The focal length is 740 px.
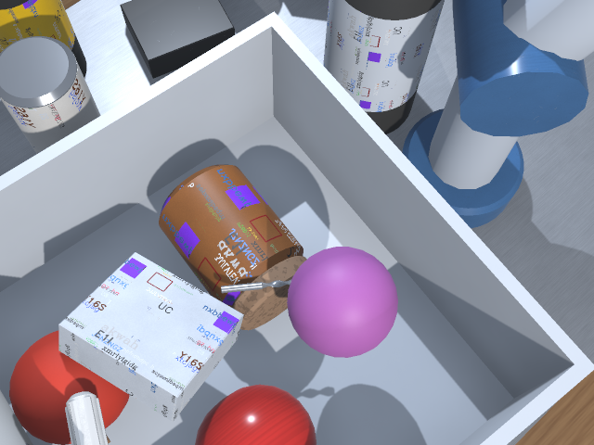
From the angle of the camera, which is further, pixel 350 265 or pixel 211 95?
pixel 211 95

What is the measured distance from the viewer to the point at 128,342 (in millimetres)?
435

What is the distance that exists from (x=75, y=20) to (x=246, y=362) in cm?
33.3

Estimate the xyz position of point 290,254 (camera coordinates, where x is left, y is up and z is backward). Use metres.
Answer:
(0.005, -0.021, -0.495)

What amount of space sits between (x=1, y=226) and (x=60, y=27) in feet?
0.547

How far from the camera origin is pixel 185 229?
19.67 inches

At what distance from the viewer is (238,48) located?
19.33 inches

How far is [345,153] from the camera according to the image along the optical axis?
0.517 m

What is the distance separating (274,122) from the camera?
60.1 centimetres

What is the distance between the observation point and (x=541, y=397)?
1.328 feet

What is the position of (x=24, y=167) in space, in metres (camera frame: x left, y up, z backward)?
(0.166, 0.034, -0.452)

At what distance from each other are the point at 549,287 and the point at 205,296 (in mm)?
260

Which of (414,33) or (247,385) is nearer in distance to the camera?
(414,33)

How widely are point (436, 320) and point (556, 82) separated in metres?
0.209

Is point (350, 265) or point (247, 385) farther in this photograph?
point (247, 385)

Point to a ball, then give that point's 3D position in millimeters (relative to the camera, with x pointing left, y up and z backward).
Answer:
[342, 301], at (-26, -44, -417)

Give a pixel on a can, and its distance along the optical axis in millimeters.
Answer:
[45, 90], 457 millimeters

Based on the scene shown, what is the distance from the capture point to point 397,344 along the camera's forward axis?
533 mm

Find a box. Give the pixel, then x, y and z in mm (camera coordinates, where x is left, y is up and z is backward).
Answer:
(175,31), at (99, 156, -605)

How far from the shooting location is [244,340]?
0.532 metres
